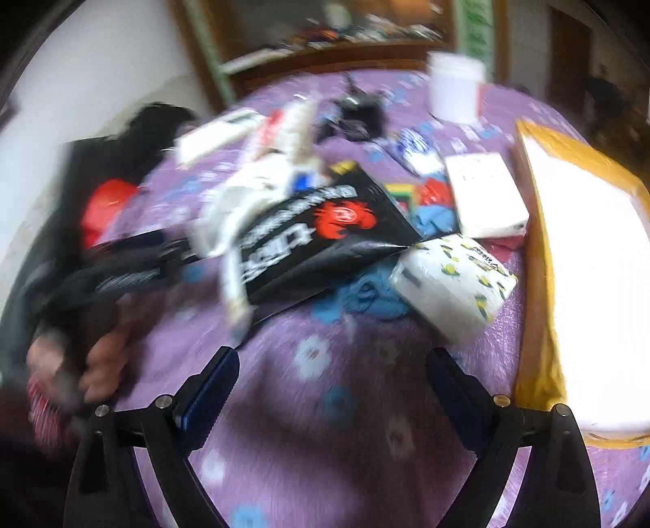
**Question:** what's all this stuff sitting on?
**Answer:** It's on a table covered with a purple cloth.

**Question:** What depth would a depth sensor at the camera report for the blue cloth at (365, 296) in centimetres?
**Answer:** 14.5 centimeters

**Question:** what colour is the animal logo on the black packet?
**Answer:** red

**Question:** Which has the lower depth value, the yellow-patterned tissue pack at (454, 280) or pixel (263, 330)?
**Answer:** the yellow-patterned tissue pack at (454, 280)

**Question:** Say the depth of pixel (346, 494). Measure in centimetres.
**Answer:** 10.0 centimeters

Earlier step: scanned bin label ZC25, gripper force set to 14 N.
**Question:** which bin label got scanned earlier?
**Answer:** ZC25

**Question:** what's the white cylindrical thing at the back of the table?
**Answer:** a white container

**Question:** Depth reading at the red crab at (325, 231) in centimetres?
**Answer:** 12.6 centimeters

